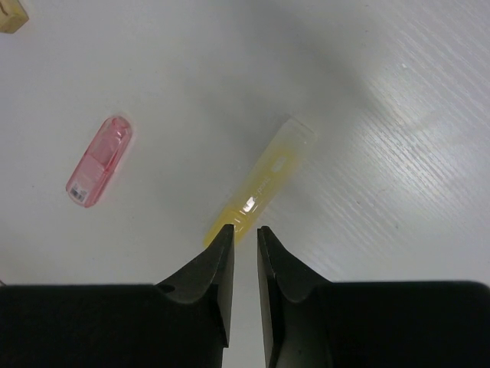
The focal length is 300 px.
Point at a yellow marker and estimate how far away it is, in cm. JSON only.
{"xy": [285, 152], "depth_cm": 20.0}
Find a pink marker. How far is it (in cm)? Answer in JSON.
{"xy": [96, 168], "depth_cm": 23.6}
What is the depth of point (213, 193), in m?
0.227
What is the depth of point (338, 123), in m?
0.190
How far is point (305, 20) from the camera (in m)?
0.175
